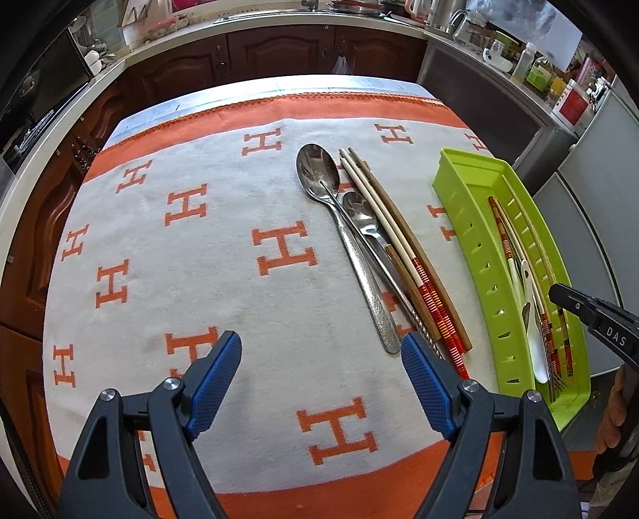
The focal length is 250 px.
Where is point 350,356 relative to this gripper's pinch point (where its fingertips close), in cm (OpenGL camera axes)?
(2.3, -2.5, -3.5)

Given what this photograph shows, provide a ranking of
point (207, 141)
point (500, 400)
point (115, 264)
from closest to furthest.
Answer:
point (500, 400) < point (115, 264) < point (207, 141)

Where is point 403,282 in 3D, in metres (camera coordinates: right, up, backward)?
(0.067, -0.008, -0.185)

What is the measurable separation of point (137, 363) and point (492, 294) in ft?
0.980

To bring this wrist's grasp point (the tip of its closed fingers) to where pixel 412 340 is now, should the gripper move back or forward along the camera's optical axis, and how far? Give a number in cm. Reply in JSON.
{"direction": "back", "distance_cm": 2.4}

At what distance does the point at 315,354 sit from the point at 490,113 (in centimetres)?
81.9

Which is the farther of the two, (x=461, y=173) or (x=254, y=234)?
(x=461, y=173)

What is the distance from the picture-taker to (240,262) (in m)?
0.191

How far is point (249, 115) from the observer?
28.4 centimetres

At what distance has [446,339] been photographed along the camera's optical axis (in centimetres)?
16.4

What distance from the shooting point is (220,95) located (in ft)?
1.060

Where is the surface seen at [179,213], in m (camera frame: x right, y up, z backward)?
(-0.135, 0.057, -0.208)

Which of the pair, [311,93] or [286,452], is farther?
[311,93]

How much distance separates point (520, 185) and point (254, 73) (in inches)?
33.20

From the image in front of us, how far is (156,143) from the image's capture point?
0.258 meters

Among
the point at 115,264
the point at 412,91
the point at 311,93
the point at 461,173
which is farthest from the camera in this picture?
the point at 412,91

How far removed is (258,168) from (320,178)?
2.78 inches

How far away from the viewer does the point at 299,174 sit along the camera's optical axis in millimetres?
217

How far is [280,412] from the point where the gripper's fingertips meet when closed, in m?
0.068

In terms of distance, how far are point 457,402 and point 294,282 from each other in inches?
5.61

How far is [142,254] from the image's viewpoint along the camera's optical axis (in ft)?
0.616

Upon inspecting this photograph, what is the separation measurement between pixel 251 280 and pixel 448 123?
40.3 centimetres

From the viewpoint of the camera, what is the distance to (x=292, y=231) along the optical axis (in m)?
0.206

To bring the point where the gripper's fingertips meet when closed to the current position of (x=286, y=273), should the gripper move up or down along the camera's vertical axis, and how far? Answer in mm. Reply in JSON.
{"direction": "up", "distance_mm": 33}

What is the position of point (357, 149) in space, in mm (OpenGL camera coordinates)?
(46, 141, -260)

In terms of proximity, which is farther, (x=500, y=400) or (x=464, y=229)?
(x=464, y=229)

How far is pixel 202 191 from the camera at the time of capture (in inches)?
8.67
